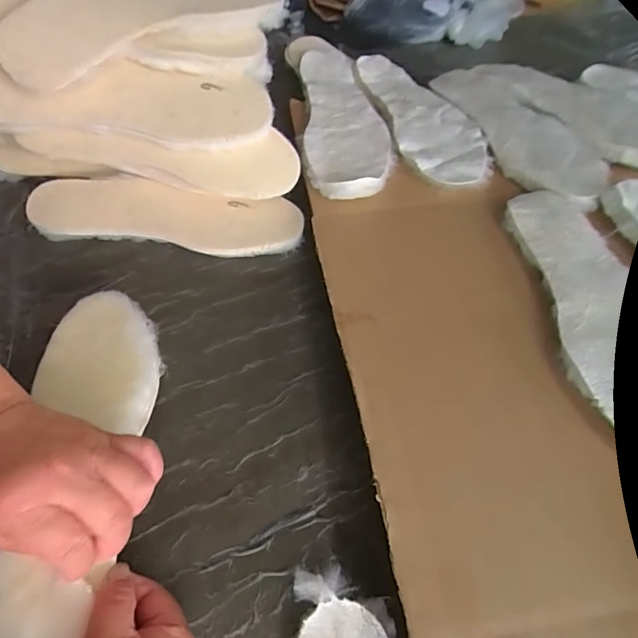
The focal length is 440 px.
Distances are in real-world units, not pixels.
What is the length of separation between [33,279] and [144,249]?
105mm

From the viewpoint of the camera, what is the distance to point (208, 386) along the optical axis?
0.386 meters

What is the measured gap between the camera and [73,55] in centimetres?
38.5

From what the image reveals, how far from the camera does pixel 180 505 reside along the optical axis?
33.4cm

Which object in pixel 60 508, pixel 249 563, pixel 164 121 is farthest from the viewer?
pixel 164 121

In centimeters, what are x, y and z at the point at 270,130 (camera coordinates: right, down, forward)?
(-5.0, -19.2, 44.7)

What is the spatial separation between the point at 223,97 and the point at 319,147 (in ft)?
0.373

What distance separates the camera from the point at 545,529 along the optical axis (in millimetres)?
279

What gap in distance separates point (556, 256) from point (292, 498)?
0.308m

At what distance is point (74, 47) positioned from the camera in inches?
15.11

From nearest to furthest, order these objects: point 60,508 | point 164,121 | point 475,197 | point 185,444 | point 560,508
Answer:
point 60,508 → point 560,508 → point 185,444 → point 164,121 → point 475,197

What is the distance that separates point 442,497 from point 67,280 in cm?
39.0

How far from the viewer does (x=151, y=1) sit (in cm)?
41.2

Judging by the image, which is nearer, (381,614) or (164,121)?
(381,614)

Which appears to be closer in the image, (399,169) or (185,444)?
(185,444)

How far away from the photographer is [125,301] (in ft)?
1.296

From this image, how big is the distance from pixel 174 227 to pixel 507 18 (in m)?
0.581

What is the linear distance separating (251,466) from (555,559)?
0.716 feet

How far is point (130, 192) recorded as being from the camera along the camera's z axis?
46.0 cm

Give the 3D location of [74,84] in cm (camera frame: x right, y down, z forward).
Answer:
(-22.1, -21.2, 39.7)

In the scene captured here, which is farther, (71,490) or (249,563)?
(249,563)

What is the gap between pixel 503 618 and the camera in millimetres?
251

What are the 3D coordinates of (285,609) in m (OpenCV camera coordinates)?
(-0.023, 0.202, 0.304)
